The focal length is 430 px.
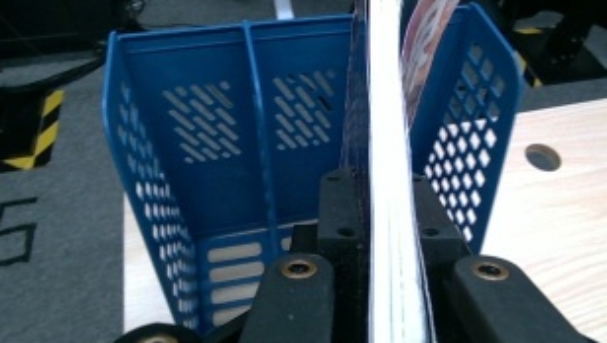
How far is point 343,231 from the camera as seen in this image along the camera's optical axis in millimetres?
85

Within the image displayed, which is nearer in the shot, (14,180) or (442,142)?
(442,142)

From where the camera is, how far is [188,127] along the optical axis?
358mm

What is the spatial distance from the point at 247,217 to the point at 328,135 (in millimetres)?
147

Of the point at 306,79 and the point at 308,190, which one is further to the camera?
the point at 308,190

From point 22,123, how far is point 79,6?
0.453 m

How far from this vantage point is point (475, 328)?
0.062m

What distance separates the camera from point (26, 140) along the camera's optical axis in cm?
138.7

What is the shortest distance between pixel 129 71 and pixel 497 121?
0.851 ft

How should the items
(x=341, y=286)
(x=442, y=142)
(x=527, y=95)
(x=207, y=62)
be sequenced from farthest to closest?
1. (x=527, y=95)
2. (x=442, y=142)
3. (x=207, y=62)
4. (x=341, y=286)

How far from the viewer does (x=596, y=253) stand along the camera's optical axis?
483mm

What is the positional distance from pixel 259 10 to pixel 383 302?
6.501 ft

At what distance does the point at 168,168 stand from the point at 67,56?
5.100ft

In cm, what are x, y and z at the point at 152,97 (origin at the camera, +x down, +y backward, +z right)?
(-5.5, -32.8, -11.1)

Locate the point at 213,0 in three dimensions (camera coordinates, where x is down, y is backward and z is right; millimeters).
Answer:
(-754, -1946, -392)

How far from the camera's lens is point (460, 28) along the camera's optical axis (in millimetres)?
322

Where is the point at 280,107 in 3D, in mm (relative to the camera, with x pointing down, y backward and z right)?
(-53, -360, -18)

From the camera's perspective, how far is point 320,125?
1.265ft

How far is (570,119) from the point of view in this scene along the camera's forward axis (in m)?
0.621

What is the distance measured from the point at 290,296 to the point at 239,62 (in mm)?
273

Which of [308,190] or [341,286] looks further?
[308,190]

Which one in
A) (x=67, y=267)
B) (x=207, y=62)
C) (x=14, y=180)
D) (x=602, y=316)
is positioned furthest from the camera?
(x=14, y=180)

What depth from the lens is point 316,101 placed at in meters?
0.362
